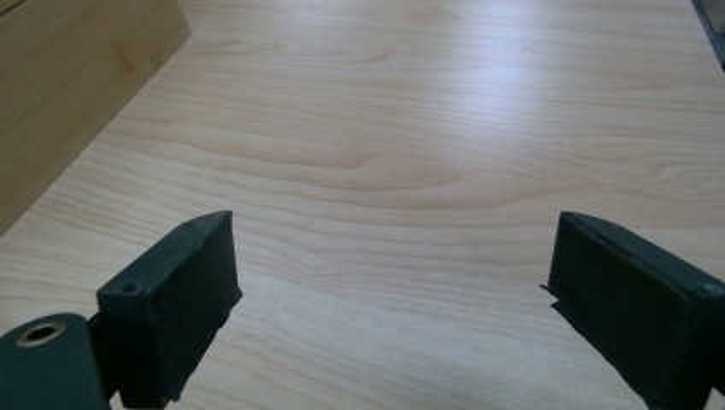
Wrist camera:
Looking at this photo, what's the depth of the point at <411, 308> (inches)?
6.3 inches
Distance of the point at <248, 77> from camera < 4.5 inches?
no
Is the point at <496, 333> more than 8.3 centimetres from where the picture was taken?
yes
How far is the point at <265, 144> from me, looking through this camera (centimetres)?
22.2 centimetres
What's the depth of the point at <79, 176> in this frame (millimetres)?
215 millimetres
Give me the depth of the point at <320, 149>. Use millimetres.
217 millimetres
